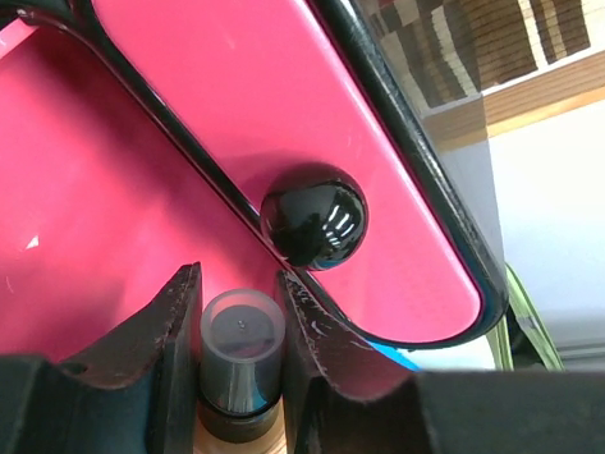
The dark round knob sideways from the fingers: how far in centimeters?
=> right by 1.9 centimetres
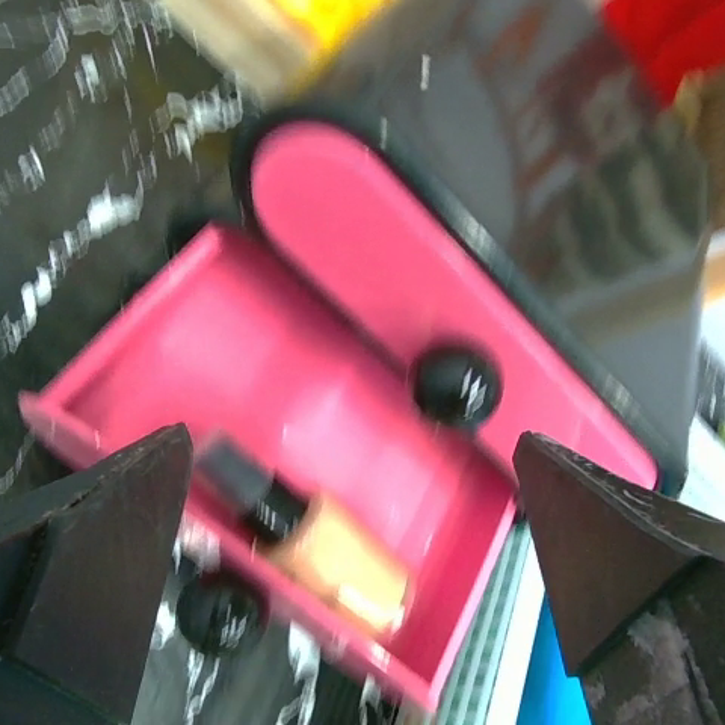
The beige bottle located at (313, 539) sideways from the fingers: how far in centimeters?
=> left by 1.5 centimetres
